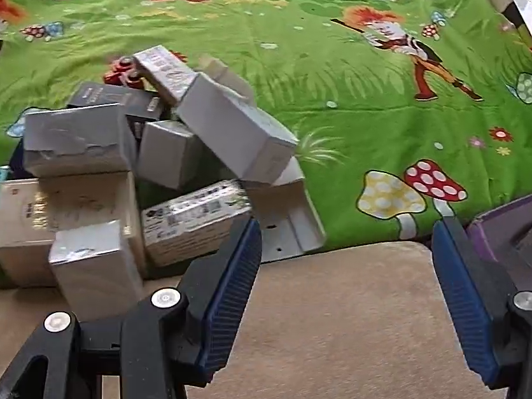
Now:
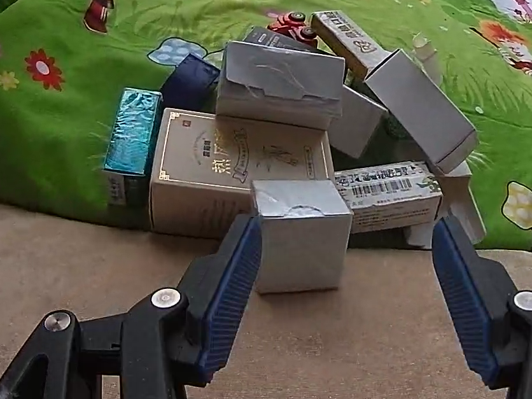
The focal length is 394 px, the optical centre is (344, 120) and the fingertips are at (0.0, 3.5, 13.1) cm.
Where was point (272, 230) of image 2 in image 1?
[63, 273]
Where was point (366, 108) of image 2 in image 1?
[170, 139]
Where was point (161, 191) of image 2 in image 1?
[3, 254]
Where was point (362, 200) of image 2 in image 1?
[175, 229]
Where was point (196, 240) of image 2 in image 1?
[49, 290]
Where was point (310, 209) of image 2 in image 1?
[88, 250]
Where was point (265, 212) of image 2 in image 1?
[52, 260]
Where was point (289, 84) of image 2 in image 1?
[73, 140]
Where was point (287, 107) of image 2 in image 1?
[79, 160]
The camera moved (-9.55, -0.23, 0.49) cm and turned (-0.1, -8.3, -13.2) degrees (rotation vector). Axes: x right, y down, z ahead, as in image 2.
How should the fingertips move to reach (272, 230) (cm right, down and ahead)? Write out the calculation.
Match in image 1: (63, 273)
Lens distortion: too large to triangulate
Estimated depth ≈ 15.4 cm
Right of the camera ≈ -2.9 cm
Down from the camera ≈ 4.5 cm
From the fingertips = (right, down, depth) - fingertips = (-2.9, 4.5, 15.4) - (0.0, 3.5, 13.1) = (-2.9, 1.0, 2.3) cm
Between the fingers? no
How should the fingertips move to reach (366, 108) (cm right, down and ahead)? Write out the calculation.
Match in image 1: (170, 139)
Lens distortion: too large to triangulate
Estimated depth ≈ 26.0 cm
Right of the camera = (x - centre x) * depth / focal length = (366 - 344) * 26.0 / 394 = 1.5 cm
Down from the camera = (y - centre y) * depth / focal length = (108 - 120) * 26.0 / 394 = -0.8 cm
From the fingertips = (right, down, depth) - fingertips = (1.5, -0.8, 26.0) - (0.0, 3.5, 13.1) = (1.5, -4.3, 12.9) cm
Between the fingers? no
